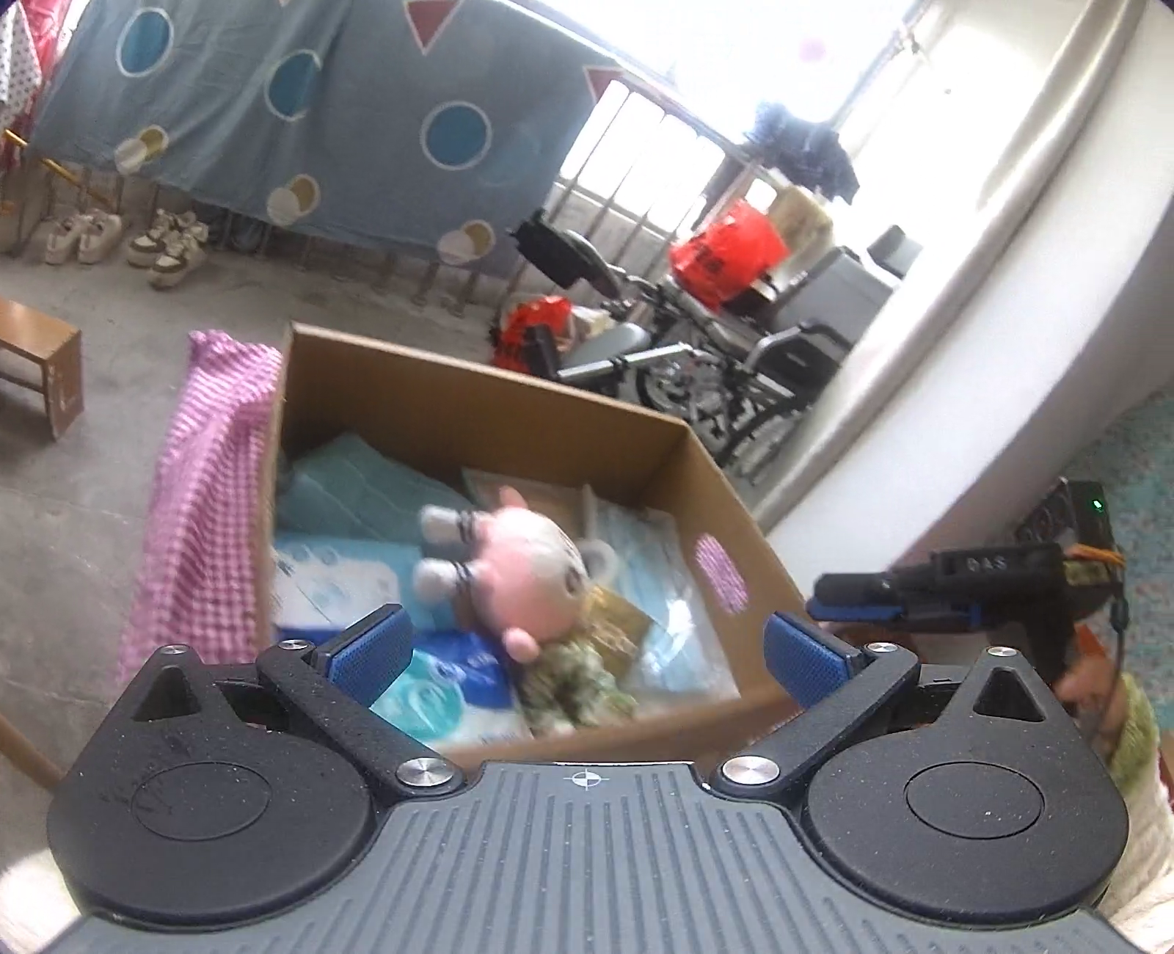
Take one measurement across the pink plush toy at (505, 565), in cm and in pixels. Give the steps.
Real size ≈ 11.5 cm
Edges: (421, 511), (579, 614)
Apparent size = √((579 − 421)² + (614 − 511)²) = 189 px
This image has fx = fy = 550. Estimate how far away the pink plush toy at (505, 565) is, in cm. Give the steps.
Depth = focal length × real size ÷ apparent size = 550 × 11.5 ÷ 189 = 33.5 cm
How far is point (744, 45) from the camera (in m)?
1.427
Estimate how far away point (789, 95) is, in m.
1.593
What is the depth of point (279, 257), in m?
1.421
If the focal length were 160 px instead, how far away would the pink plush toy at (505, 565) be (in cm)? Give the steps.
Depth = focal length × real size ÷ apparent size = 160 × 11.5 ÷ 189 = 9.7 cm
